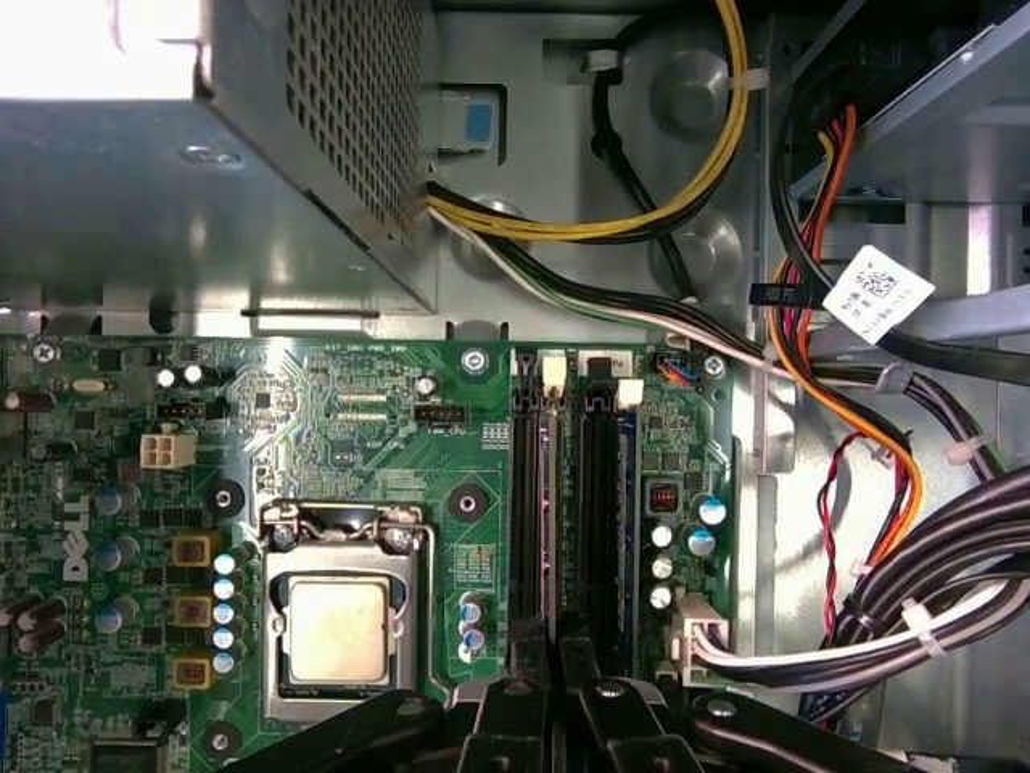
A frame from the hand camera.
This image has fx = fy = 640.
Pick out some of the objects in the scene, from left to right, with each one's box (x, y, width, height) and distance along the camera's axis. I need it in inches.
- green motherboard: [0, 337, 732, 436], 7.4 in
- yellow and black cable: [428, 0, 322, 242], 6.5 in
- black cable bundle: [708, 467, 322, 254], 5.1 in
- black cable bundle: [814, 362, 192, 121], 6.4 in

